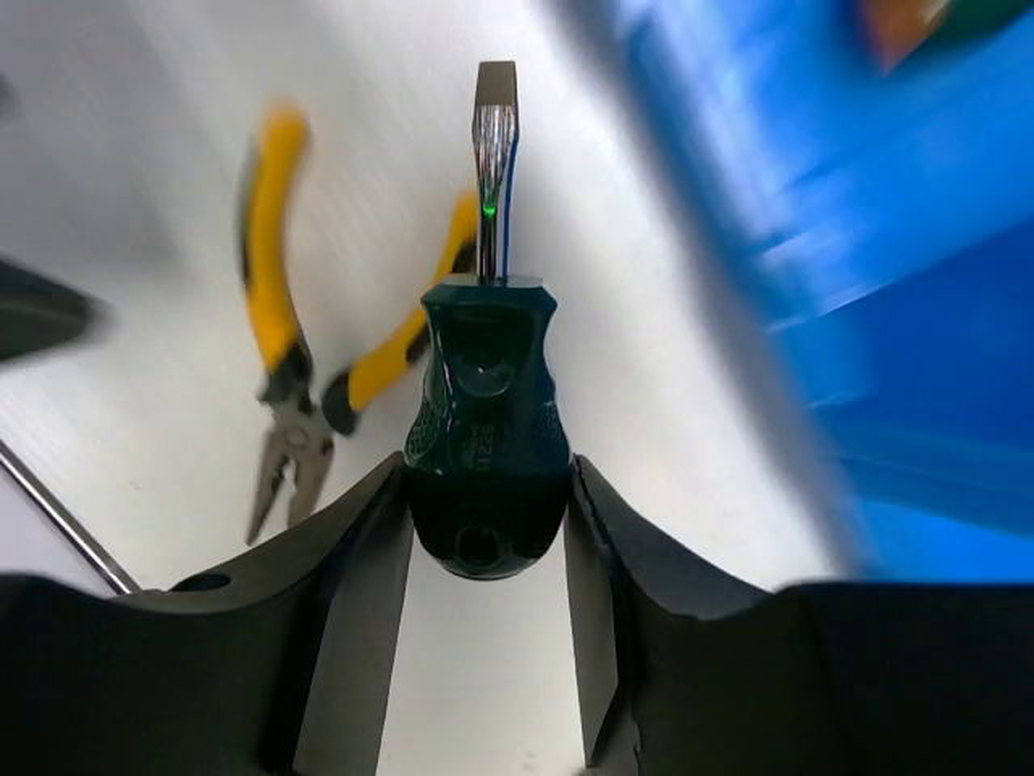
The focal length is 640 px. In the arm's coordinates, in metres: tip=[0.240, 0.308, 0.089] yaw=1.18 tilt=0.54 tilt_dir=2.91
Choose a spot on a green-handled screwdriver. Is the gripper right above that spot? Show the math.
Green-handled screwdriver: pixel (487, 445)
Going straight down, the gripper lands at: (490, 468)
Offset right in the image ≈ 0.002 m
Offset up in the image ≈ 0.016 m
Image right, in the arm's axes = (cos(yaw), sin(yaw)) = (cos(1.18), sin(1.18)) = (0.381, 0.925)
Image up, in the arm's axes = (-sin(yaw), cos(yaw)) = (-0.925, 0.381)
Move = offset right * image right + offset up * image up = 0.002 * (0.381, 0.925) + 0.016 * (-0.925, 0.381) = (-0.014, 0.008) m
Goal = tip + move = (0.240, 0.308) + (-0.014, 0.008) = (0.226, 0.316) m
Length of the move = sqrt((-0.014)^2 + 0.008^2) = 0.016 m
Lined up (within 0.02 m)? 0.016 < 0.02, so yes
